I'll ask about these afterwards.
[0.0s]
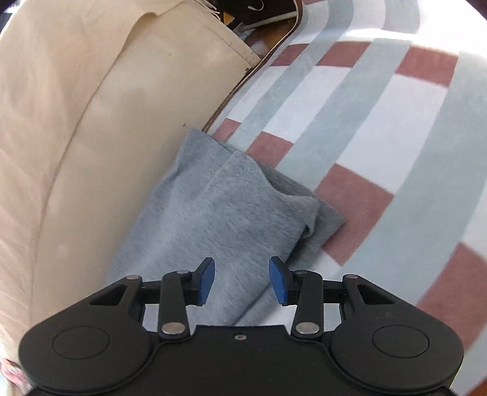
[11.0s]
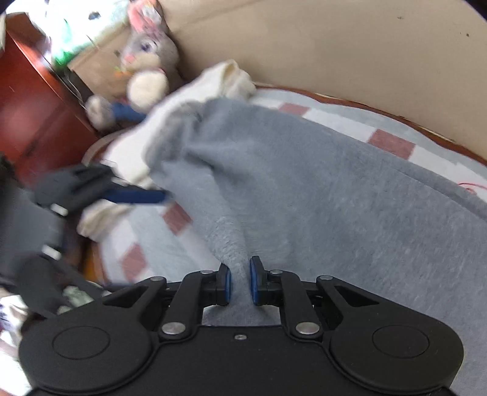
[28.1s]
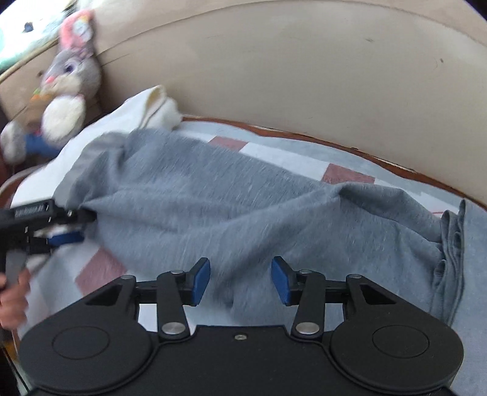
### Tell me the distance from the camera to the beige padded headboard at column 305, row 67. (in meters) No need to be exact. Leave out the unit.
0.30

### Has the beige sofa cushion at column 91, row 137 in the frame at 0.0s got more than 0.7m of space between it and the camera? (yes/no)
No.

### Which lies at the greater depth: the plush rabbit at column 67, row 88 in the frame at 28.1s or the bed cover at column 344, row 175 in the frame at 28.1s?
plush rabbit

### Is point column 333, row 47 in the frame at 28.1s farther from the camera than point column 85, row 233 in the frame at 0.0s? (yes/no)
No.

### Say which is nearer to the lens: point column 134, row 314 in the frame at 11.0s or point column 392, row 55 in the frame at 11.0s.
point column 134, row 314 in the frame at 11.0s

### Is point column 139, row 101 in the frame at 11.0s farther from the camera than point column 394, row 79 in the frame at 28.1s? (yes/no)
Yes.

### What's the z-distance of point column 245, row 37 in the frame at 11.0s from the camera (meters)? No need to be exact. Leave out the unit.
0.39

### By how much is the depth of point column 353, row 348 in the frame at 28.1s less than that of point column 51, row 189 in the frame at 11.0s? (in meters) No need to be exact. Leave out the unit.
0.14

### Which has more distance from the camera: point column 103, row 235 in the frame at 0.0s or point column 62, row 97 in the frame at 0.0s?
point column 103, row 235 in the frame at 0.0s

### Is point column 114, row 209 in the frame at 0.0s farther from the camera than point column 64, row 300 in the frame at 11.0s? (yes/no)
Yes.

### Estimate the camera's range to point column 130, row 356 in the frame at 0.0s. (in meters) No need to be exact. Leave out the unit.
0.04

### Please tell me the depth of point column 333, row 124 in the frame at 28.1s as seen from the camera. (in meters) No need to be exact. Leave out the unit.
0.34

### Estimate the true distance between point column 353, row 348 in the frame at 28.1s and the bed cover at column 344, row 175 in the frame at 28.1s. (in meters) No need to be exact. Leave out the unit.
0.30

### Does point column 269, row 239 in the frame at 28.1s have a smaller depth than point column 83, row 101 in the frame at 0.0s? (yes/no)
Yes.

